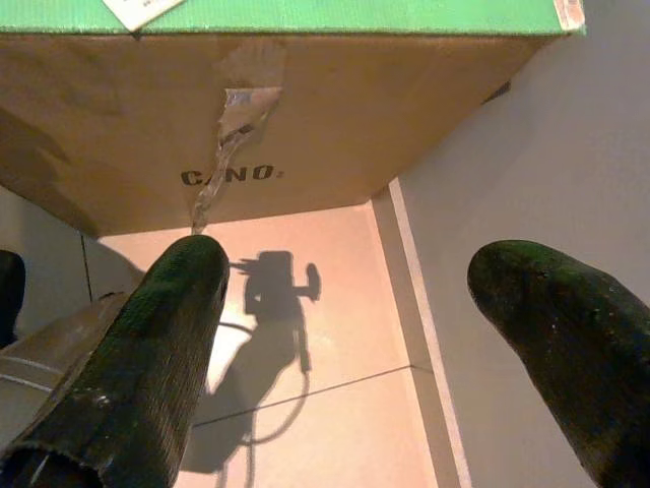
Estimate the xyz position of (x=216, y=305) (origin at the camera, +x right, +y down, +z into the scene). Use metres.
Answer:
(-0.025, 0.015, 0.093)

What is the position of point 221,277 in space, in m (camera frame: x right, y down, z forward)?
(-0.025, 0.009, 0.098)

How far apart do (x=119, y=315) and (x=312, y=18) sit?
24.4cm

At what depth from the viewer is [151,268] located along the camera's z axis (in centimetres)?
8.4

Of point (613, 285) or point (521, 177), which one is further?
point (521, 177)

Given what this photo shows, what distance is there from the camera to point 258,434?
0.666m

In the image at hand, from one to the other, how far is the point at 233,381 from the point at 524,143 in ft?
1.810

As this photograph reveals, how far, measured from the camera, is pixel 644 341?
62 millimetres

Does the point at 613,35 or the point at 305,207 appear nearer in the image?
the point at 613,35

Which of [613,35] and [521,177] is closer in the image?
[613,35]

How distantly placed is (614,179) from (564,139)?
6.0 centimetres

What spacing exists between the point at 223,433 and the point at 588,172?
621mm

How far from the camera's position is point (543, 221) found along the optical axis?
0.397 meters

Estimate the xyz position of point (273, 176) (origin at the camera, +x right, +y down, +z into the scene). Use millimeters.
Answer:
(-66, -78, 519)

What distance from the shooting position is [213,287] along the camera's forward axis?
91 mm

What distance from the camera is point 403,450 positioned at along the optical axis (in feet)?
2.310

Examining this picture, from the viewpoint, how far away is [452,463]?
63.8 cm

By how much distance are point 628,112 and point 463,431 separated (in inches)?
19.22

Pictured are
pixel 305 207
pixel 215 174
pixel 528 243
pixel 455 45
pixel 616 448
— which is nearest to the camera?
pixel 616 448

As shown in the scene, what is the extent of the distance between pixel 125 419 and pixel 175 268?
0.032 metres

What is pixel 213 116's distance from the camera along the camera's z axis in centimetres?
34.7

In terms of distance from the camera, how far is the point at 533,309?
8.1cm

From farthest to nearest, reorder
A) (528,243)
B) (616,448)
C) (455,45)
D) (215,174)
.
(215,174), (455,45), (528,243), (616,448)
